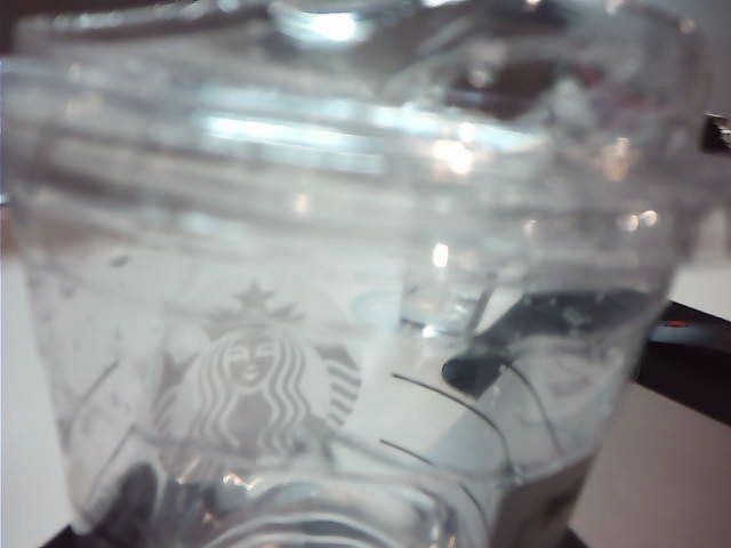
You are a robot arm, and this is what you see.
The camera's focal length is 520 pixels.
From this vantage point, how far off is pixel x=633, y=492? 25.3 cm
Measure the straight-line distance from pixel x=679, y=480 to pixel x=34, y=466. 30.9 cm
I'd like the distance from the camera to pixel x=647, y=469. 27.1 cm
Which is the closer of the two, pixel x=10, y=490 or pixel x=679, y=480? pixel x=10, y=490
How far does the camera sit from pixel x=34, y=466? 22.5 cm
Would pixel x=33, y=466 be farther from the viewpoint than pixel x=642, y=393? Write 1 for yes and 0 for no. 0
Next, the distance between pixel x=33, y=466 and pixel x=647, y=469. 29.4 cm
